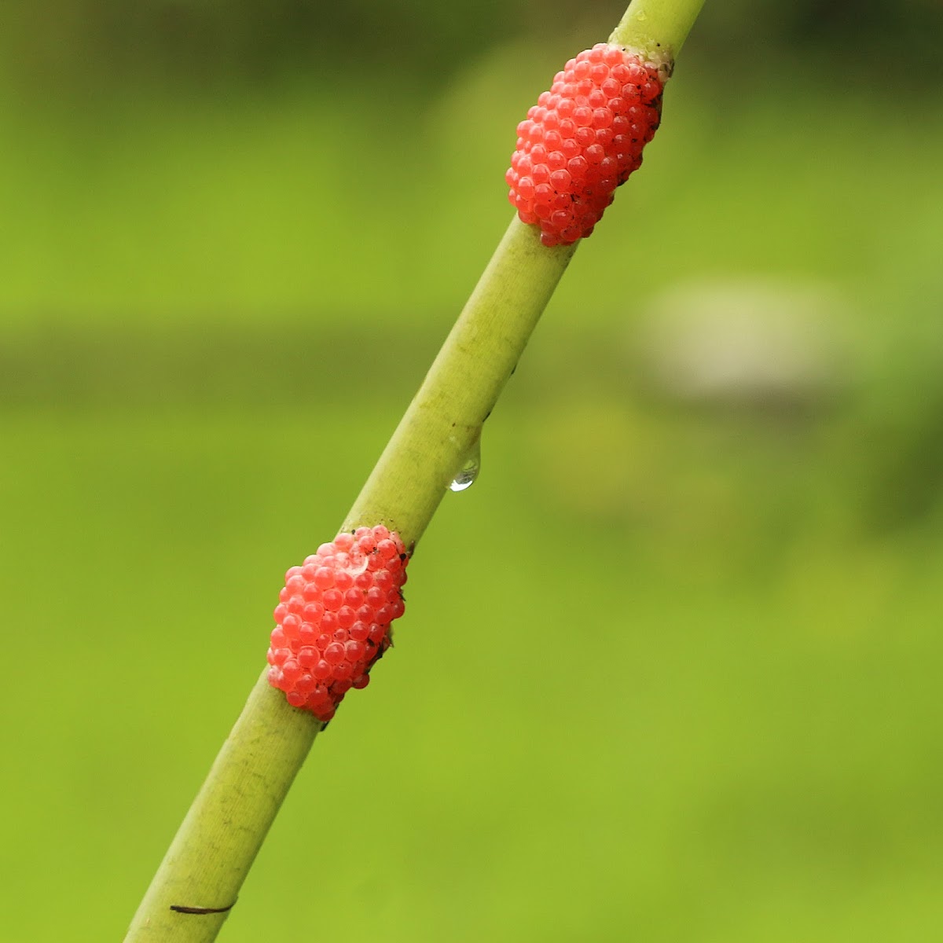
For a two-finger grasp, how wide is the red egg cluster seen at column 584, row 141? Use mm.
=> Around 18 mm, I'd say.
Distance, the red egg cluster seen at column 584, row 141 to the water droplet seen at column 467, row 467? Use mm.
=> About 51 mm.
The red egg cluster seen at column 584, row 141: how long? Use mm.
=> Approximately 30 mm.
